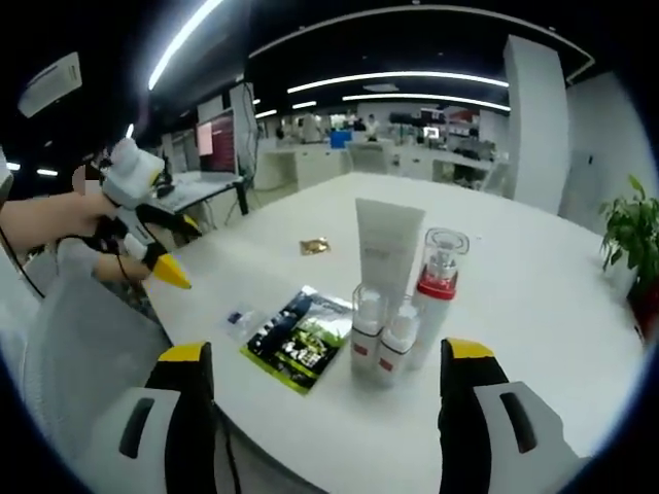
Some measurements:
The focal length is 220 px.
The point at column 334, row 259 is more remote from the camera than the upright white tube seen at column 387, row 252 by 26.2 centimetres.
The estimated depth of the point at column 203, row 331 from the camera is 29.1 centimetres.
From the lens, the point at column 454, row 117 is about 353.8 centimetres away.
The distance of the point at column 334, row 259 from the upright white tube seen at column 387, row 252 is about 26.5 centimetres.
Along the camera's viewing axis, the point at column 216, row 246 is 54.3 centimetres out.
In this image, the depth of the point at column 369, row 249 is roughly 19.6 centimetres.
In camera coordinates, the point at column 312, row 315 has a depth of 31.4 centimetres.
